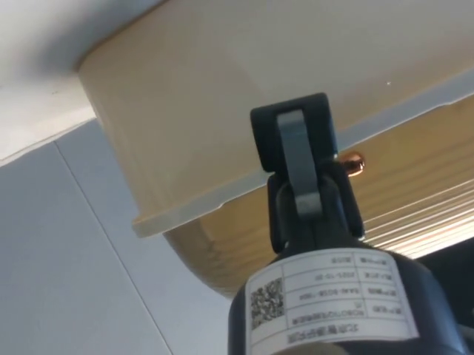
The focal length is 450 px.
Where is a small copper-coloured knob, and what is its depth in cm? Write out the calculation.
Location: (352, 160)
Endpoints: (348, 153), (358, 173)
Size in the image = sqrt((358 - 348)^2 + (173 - 153)^2) = 22 px
True size: about 1.4 cm
Depth = focal length * true size / size in the image = 450 * 1.4 / 22 = 28.6 cm
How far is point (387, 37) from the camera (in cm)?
25.7
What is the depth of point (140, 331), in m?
1.222
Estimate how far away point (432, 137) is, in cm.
26.9
